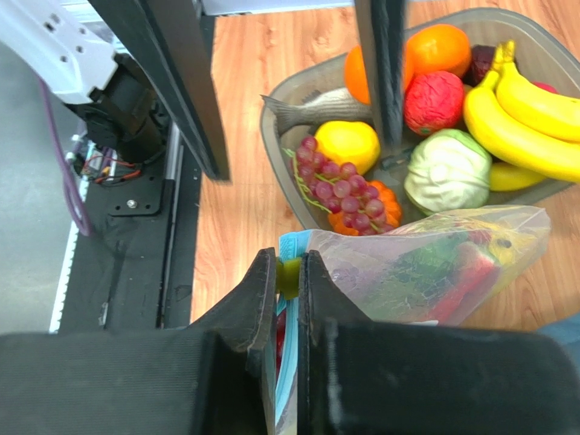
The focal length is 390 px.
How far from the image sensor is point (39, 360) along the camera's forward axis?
0.033 m

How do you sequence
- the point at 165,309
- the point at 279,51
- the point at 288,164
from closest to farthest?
the point at 288,164
the point at 165,309
the point at 279,51

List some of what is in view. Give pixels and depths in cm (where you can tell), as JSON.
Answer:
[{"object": "clear bag", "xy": [431, 263]}, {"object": "grey dish", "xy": [553, 58], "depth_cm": 44.6}]

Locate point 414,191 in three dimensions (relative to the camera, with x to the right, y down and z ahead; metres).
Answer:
(0.131, -0.028, 0.411)

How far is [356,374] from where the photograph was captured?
0.105 feet

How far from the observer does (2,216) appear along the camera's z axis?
515 mm

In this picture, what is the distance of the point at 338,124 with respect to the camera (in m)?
0.448

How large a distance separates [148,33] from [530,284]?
465mm

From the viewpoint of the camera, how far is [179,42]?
0.111 metres

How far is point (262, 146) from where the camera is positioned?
0.525m

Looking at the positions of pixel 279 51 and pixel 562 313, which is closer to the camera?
pixel 562 313

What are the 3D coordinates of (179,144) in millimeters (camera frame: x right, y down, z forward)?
(-155, -103, 545)

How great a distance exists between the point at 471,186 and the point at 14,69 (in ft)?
2.285

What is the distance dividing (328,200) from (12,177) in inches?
17.81

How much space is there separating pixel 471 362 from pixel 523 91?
0.427m

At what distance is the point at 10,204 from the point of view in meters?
0.522

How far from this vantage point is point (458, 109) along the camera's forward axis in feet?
1.379
